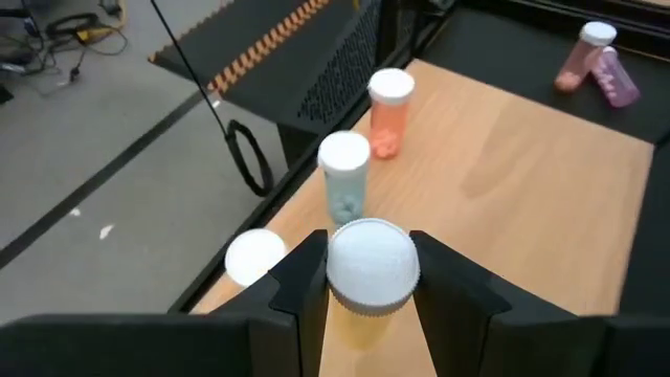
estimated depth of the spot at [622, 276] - 19.8 cm
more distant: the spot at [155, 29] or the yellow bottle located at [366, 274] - the spot at [155, 29]
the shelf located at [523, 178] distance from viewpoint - 23.8 cm
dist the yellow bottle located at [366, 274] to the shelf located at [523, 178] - 19.5 cm
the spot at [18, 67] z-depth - 176.2 cm
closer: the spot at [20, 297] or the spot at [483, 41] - the spot at [483, 41]
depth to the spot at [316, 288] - 7.8 cm
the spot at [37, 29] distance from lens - 194.4 cm
